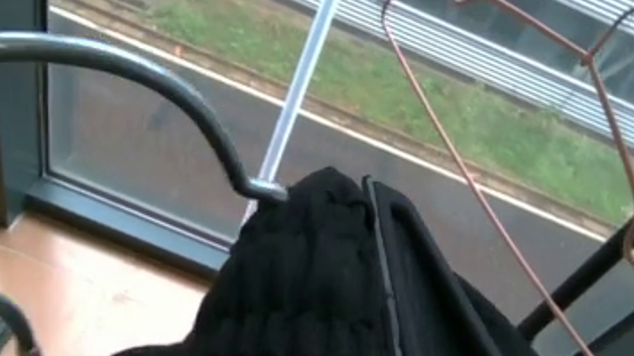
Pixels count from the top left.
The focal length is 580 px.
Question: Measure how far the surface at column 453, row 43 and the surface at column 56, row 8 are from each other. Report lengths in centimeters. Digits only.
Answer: 76.1

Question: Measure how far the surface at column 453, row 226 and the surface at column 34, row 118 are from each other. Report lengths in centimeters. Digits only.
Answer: 97.0

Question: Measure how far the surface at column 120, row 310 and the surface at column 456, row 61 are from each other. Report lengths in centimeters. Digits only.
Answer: 90.3

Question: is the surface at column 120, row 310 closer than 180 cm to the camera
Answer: Yep.

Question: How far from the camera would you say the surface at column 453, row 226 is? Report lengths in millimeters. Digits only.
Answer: 1282

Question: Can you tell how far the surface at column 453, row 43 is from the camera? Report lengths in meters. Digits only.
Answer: 0.990

